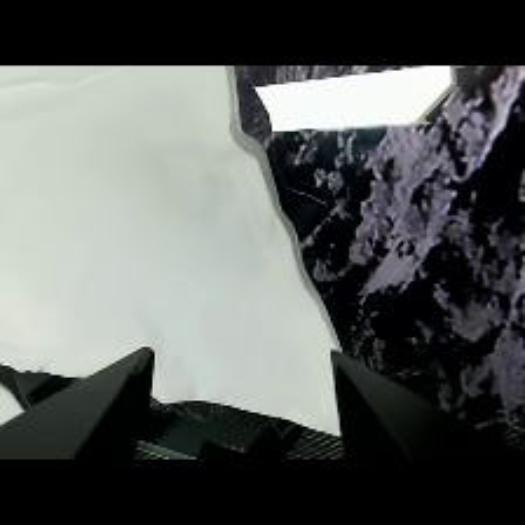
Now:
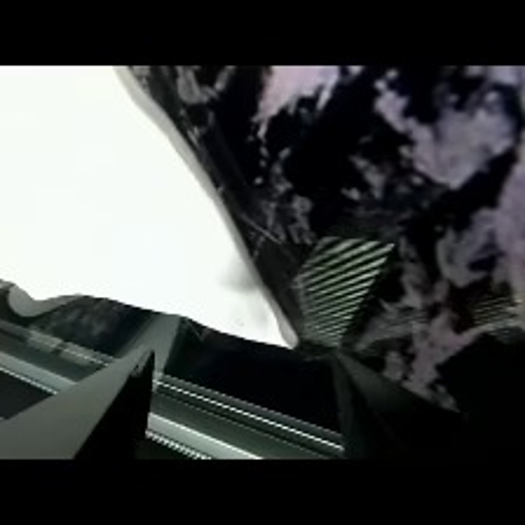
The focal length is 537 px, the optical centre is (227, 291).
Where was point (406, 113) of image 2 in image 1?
[445, 301]
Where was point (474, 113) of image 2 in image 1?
[481, 305]
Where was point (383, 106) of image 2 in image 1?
[433, 296]
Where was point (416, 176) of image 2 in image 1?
[449, 333]
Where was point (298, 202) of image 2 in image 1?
[376, 342]
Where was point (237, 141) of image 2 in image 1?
[343, 304]
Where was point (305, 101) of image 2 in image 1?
[389, 289]
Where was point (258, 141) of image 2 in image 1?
[357, 306]
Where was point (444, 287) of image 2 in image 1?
[464, 400]
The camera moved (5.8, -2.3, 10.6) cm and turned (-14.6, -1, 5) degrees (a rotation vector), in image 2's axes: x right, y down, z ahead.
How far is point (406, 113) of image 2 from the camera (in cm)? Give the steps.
Same point in image 1: (445, 301)
Lens distortion: small
With the camera's turn undone = (445, 301) rotated by (14.6, 1, -5) degrees = (457, 141)
Disparity in x = 457 - 406 = 51 px
Pixels from centre = 457 - 227 = 230 px
Depth = (focal length * move right - pixels from centre * move ahead) / disparity = (537 * 5.8 - 230 * 10.6) / 51 = (3114.6 - 2438) / 51 = 676.6 / 51 = 13.3 cm
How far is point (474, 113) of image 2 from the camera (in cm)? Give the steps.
Same point in image 1: (481, 305)
Lens distortion: small
With the camera's turn undone = (481, 305) rotated by (14.6, 1, -5) degrees = (495, 142)
Disparity in y = 142 - 113 = 29 px
Pixels from centre = 142 - 291 = -149 px
Depth = (focal length * move down - pixels from centre * move ahead) / disparity = (537 * (-2.3) - (-149) * 10.6) / 29 = (-1235.1 - (-1579.4)) / 29 = 344.3 / 29 = 11.9 cm
